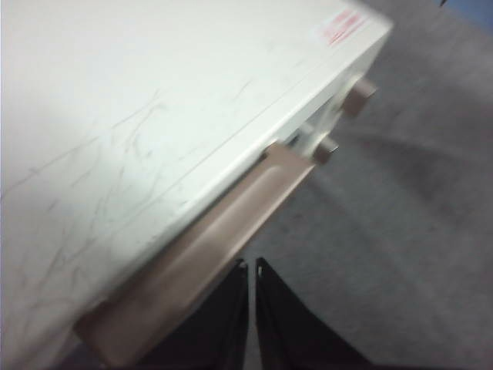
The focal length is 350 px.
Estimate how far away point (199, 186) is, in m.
0.158
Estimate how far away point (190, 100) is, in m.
0.183
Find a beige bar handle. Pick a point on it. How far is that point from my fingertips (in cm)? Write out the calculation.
Where the fingertips would meet: at (255, 269), depth: about 12.3 cm
Beige bar handle: at (124, 327), depth: about 13.4 cm
Forward = object depth - fingertip depth = 13.4 - 12.3 = 1.1 cm
Right of the fingertips: about -5.0 cm
Down from the fingertips: about 2.5 cm
Total distance = sqrt(forward^2 + right^2 + down^2) = sqrt(1.1^2 + (-5.0)^2 + 2.5^2) = 5.7 cm
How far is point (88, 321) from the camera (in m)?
0.133
